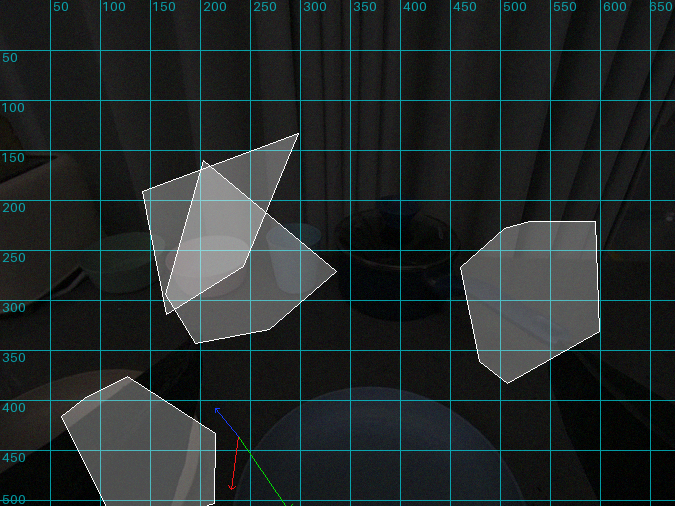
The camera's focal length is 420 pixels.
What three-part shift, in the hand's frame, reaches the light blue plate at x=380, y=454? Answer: right 2.9 centimeters, then down 27.2 centimeters, then forward 16.1 centimeters
